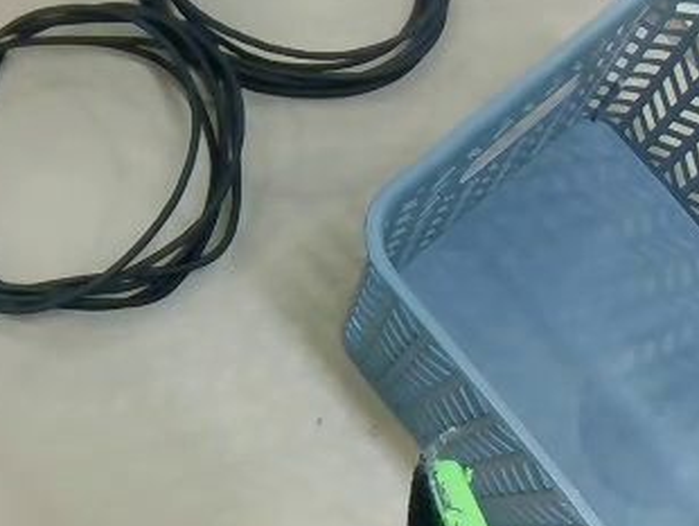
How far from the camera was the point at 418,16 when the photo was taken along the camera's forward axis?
0.446 m

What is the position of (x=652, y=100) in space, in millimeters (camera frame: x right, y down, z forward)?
(163, -84, 409)

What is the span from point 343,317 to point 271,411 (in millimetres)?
57

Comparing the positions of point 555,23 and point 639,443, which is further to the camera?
point 555,23

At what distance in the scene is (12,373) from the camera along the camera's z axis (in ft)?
1.151

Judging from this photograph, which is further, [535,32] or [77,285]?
[535,32]

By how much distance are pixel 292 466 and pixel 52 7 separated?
25.8cm

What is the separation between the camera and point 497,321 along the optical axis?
397 mm

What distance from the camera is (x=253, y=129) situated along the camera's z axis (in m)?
0.412

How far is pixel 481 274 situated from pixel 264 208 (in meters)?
0.112

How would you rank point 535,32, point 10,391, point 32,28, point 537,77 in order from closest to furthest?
1. point 537,77
2. point 10,391
3. point 32,28
4. point 535,32

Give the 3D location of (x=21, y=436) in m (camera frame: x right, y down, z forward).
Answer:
(-0.147, 0.080, 0.343)

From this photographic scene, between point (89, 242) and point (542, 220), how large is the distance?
230mm

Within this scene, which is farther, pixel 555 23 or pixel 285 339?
pixel 555 23

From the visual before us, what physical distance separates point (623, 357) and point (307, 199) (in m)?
0.181

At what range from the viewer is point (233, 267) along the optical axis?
38.6 centimetres

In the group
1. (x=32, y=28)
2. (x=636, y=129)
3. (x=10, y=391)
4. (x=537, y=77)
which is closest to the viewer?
(x=537, y=77)

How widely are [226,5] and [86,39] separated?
3.16 inches

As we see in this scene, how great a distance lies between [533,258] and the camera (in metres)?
0.411

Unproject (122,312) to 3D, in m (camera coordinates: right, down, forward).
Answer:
(-0.105, 0.023, 0.370)

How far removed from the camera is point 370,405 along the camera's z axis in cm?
37.7

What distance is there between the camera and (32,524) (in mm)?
332

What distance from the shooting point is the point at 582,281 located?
41.2 centimetres
